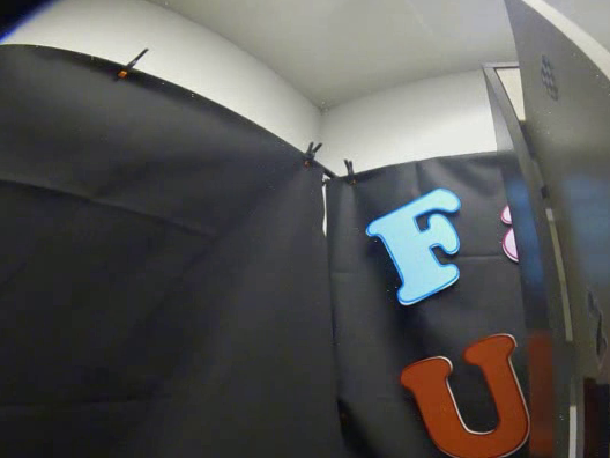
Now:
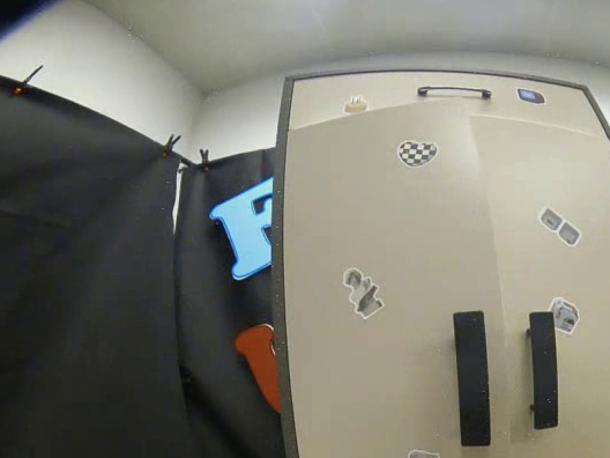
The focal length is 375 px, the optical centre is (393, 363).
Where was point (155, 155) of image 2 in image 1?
[297, 162]
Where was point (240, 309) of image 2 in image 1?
[407, 339]
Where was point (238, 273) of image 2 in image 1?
[405, 297]
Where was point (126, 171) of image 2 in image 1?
[267, 176]
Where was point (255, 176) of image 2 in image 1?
[413, 190]
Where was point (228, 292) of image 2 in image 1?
[392, 318]
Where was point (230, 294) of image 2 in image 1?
[395, 321]
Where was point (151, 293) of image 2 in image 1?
[306, 316]
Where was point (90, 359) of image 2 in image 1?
[234, 390]
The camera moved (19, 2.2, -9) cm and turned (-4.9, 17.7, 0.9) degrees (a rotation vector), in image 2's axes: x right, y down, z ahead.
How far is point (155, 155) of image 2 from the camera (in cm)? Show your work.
Match in image 1: (297, 162)
Lens distortion: too large to triangulate
Depth ≈ 74.3 cm
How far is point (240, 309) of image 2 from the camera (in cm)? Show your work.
Match in image 1: (407, 339)
Lens distortion: too large to triangulate
Depth ≈ 103.2 cm
